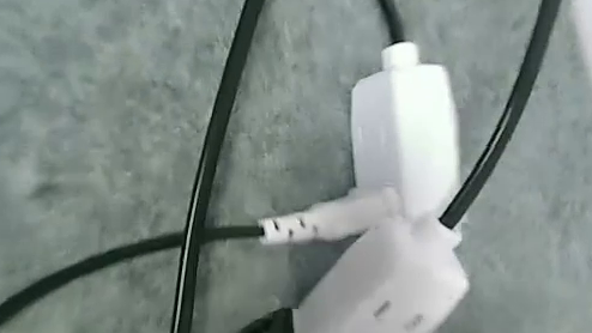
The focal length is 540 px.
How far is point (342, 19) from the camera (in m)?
0.17
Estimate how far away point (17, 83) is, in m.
0.12
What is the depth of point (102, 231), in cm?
13.4
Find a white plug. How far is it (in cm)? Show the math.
Location: (402, 110)
Endpoints: (400, 43), (408, 218)
Span in pixels = √((408 - 400)² + (218 - 43)²) = 175 px
Physical span ≈ 5.1 cm
Depth = focal length × physical span / span in pixels = 540 × 5.1 / 175 = 15.7 cm
